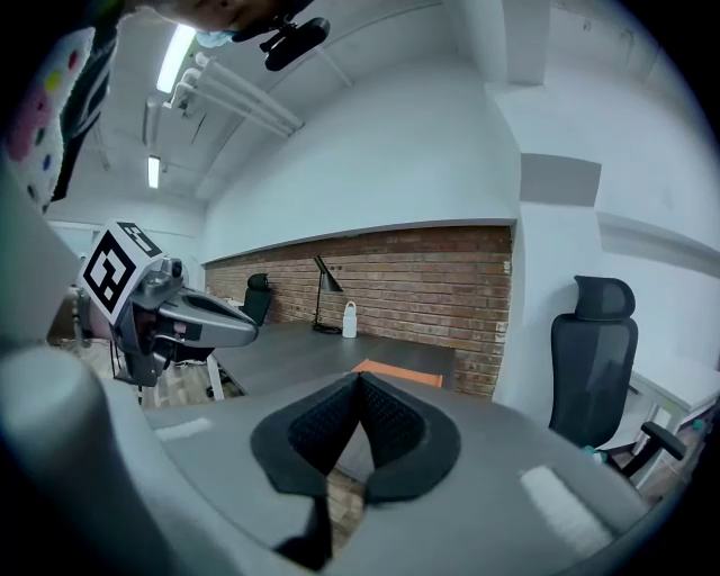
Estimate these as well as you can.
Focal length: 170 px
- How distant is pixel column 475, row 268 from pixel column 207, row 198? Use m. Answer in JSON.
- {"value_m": 6.13}
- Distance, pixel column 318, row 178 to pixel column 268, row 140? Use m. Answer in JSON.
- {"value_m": 1.76}
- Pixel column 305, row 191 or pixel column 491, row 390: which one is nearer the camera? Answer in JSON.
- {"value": "pixel column 491, row 390"}
